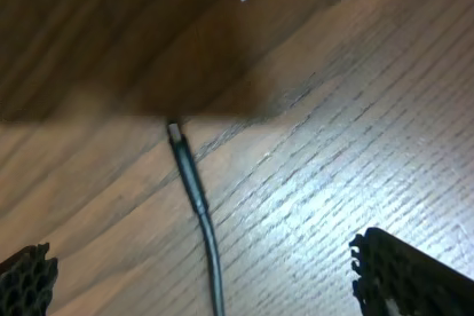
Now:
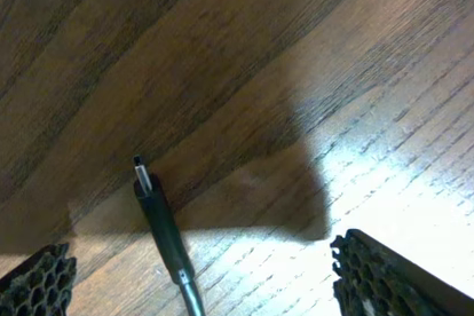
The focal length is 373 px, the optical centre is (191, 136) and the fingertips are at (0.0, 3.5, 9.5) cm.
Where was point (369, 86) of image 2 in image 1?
[334, 74]
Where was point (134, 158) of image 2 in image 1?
[169, 120]
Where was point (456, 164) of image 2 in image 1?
[401, 133]
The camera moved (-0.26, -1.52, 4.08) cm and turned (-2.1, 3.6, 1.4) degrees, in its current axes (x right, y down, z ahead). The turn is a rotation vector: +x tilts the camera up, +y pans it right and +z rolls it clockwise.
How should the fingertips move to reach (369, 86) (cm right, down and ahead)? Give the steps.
In image 1: (334, 74)
Lens distortion: small
With the camera's turn undone = (334, 74) rotated by (2.1, -3.6, -1.4) degrees = (307, 58)
Shift in x = 307 - 369 = -62 px
Pixels from centre = 307 - 191 = 116 px
Depth = (focal length * move right - pixels from centre * move ahead) / shift = (373 * (-0.26) - 116 * 4.08) / (-62) = (-96.98 - 473.28) / (-62) = -570.26 / (-62) = 9.2 cm
Right of the camera = (x - centre x) * depth / focal length = (369 - 191) * 9.2 / 373 = 4.4 cm
Down from the camera = (y - centre y) * depth / focal length = (86 - 136) * 9.2 / 373 = -1.2 cm
From the fingertips = (right, down, depth) - fingertips = (4.4, -1.2, 9.2) - (0.0, 3.5, 9.5) = (4.4, -4.7, -0.3) cm
Would the fingertips close on that exact spot? no
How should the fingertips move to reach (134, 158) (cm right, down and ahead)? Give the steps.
In image 1: (169, 120)
Lens distortion: small
With the camera's turn undone = (169, 120) rotated by (2.1, -3.6, -1.4) degrees = (145, 107)
Shift in y = 107 - 158 = -51 px
Pixels from centre = 107 - 136 = -29 px
Depth = (focal length * move down - pixels from centre * move ahead) / shift = (373 * (-1.52) - (-29) * 4.08) / (-51) = (-566.96 - (-118.32)) / (-51) = -448.64 / (-51) = 8.8 cm
Right of the camera = (x - centre x) * depth / focal length = (134 - 191) * 8.8 / 373 = -1.3 cm
Down from the camera = (y - centre y) * depth / focal length = (158 - 136) * 8.8 / 373 = 0.5 cm
From the fingertips = (right, down, depth) - fingertips = (-1.3, 0.5, 8.8) - (0.0, 3.5, 9.5) = (-1.3, -3.0, -0.7) cm
Would the fingertips close on that exact spot? no
